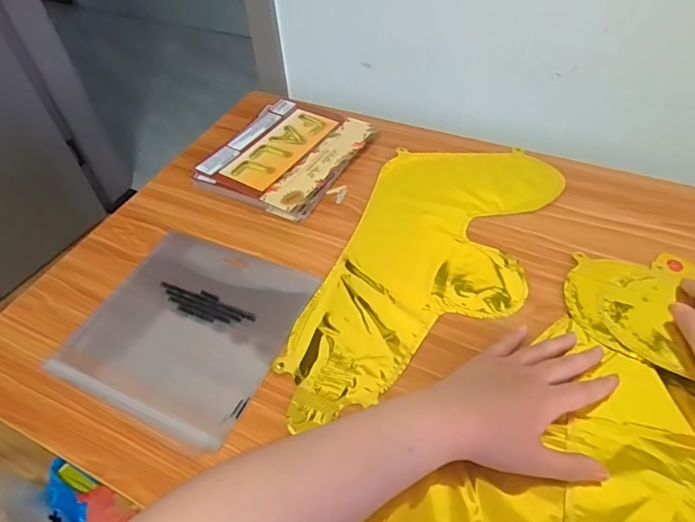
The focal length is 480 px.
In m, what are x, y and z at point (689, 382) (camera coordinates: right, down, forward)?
(0.293, 0.104, 0.408)

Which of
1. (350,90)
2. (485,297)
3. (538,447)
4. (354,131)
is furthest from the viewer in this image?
(350,90)

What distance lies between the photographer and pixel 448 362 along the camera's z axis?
1.423 feet

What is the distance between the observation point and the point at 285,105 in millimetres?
685

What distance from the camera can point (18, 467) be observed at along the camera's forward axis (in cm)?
118.8

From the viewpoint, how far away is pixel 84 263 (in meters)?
0.55

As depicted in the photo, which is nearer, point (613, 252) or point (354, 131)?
point (613, 252)

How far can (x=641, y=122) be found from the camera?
3.156 feet

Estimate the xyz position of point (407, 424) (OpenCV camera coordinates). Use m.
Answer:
(0.044, 0.119, 0.346)

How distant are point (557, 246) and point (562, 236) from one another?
1.8 centimetres

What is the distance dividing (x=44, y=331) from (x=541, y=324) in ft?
1.66

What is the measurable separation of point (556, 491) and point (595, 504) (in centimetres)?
2.7

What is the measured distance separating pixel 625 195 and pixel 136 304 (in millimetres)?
566

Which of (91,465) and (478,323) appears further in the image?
(478,323)

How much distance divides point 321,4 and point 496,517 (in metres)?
0.88

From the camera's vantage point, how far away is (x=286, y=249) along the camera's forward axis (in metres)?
0.54

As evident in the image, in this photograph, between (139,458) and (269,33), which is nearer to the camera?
(139,458)

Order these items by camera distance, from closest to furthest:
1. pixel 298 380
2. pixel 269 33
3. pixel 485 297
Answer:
1. pixel 298 380
2. pixel 485 297
3. pixel 269 33

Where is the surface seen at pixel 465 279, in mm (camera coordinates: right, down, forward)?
(121, 19, 489)

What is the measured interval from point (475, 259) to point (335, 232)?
6.51 inches

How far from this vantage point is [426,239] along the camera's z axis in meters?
0.53

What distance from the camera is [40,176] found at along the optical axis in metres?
1.16

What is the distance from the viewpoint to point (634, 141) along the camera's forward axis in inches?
38.82
